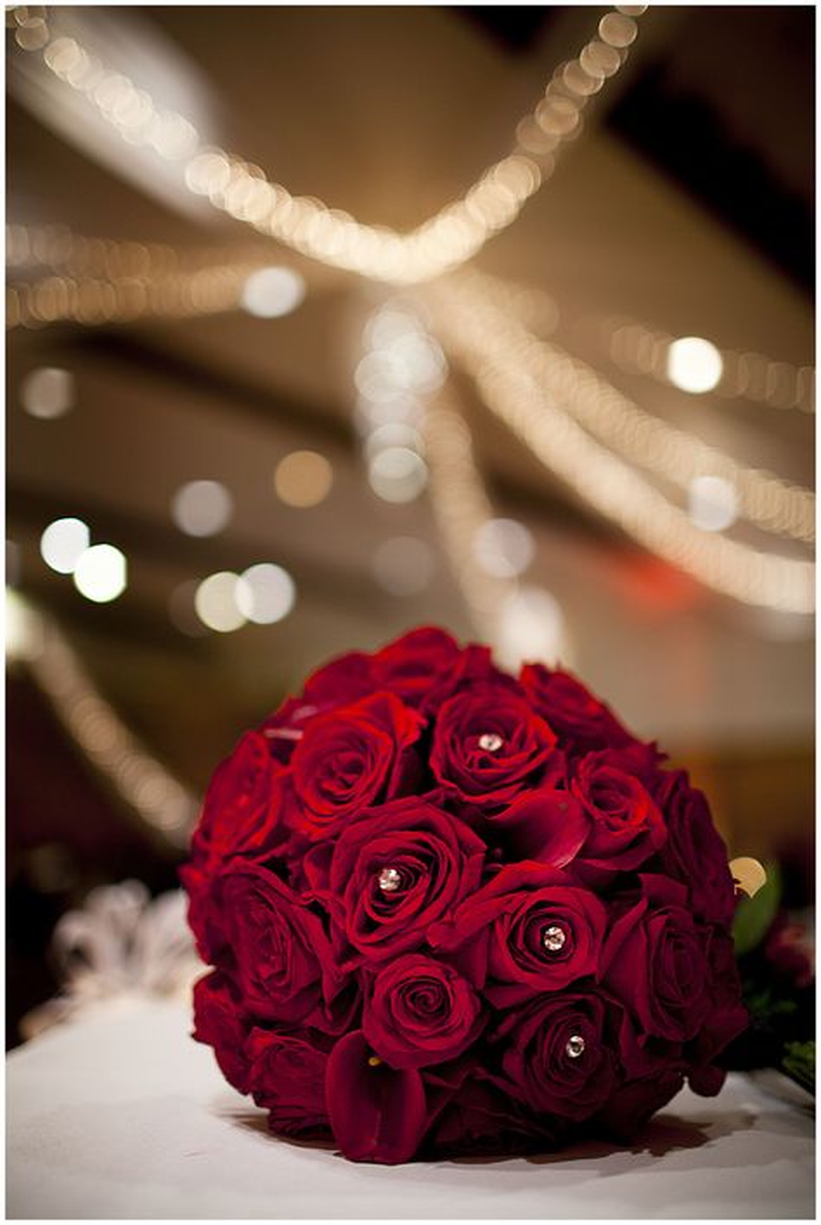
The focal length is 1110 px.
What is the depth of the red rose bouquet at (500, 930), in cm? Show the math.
Endpoints: (188, 894), (738, 898)
True span: about 29.6 cm
Apparent span = sqrt((738 - 188)^2 + (898 - 894)^2) = 550 px
Distance from the camera = focal length * true span / apparent span = 1110 * 29.6 / 550 = 59.7 cm
